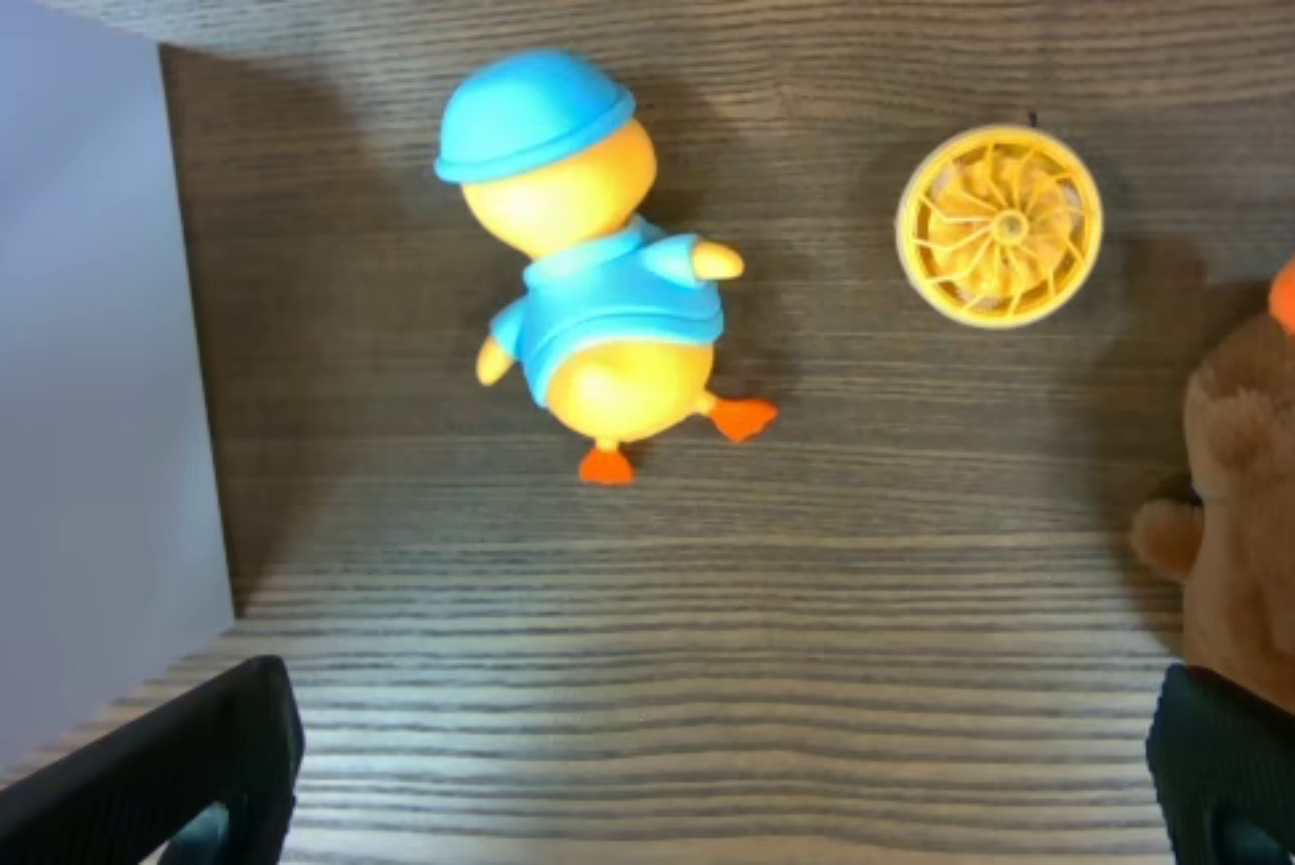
object width the yellow disc: 5.1 centimetres
camera-to-yellow toy at (x=612, y=326) distance: 21.2 centimetres
